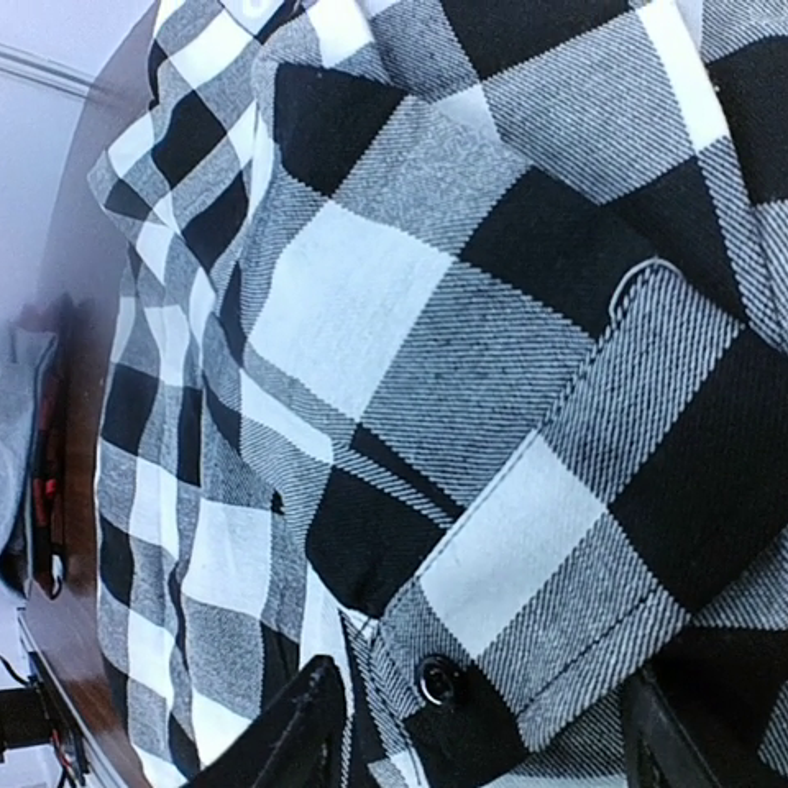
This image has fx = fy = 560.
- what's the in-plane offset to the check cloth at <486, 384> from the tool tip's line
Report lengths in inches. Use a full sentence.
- In the wrist camera view, aligning the jaws with the check cloth at <486, 384> takes a move of 0.0 inches to the right and 1.9 inches up.
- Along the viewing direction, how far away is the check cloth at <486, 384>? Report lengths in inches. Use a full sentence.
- The check cloth at <486, 384> lies at roughly 4.0 inches from the camera.
